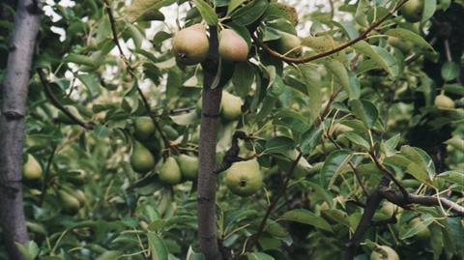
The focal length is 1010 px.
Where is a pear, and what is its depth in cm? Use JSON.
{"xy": [190, 44], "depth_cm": 158.3}
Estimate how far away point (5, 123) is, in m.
2.091
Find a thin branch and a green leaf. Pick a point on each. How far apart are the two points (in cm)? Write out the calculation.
Thin branch: at (273, 205), depth ≈ 194.7 cm
Green leaf: at (306, 218), depth ≈ 194.6 cm
Difference across the image ≈ 7.0 cm
Depth difference = 194.7 - 194.6 = 0.1 cm
Straight-line distance = √(difference across the image² + depth difference²) = √(7.0² + 0.1²) = 7.0 cm
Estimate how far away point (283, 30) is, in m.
1.721
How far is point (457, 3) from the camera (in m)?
2.511
